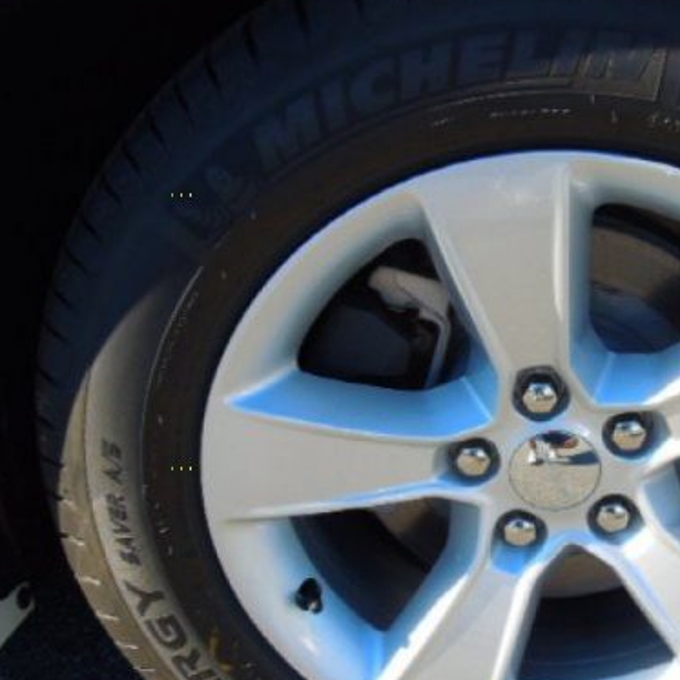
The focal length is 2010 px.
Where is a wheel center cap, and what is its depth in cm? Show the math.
Pixel: (555, 471)
Opposite edges: (511, 474), (600, 465)
Size in pixels = √((600 - 511)² + (474 - 465)²) = 89 px
Actual size ≈ 6.2 cm
Depth = focal length × actual size / size in pixels = 2010 × 6.2 / 89 = 140.0 cm
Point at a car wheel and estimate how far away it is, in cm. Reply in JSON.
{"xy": [551, 387], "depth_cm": 136.9}
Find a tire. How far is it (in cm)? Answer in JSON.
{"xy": [586, 95], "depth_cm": 129.2}
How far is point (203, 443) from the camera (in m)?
1.362
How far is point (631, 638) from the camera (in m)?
1.508
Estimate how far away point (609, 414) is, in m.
1.377
